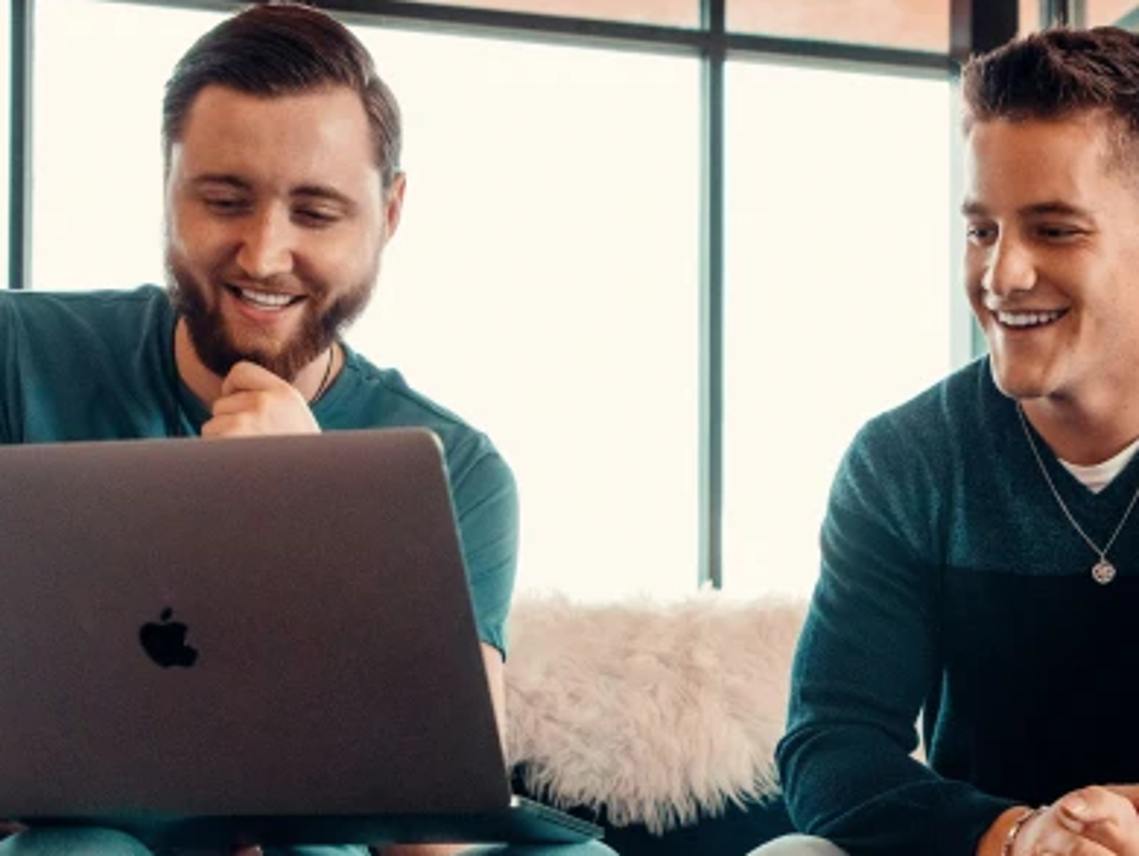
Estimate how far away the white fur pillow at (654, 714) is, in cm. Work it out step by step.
Opposite edges: (506, 714), (786, 714)
Real span ≈ 32.5 cm
Span in pixels = 786 - 506 = 280 px
Focal length ≈ 1780 px
Distance = focal length × real span / span in pixels = 1780 × 32.5 / 280 = 206.6 cm
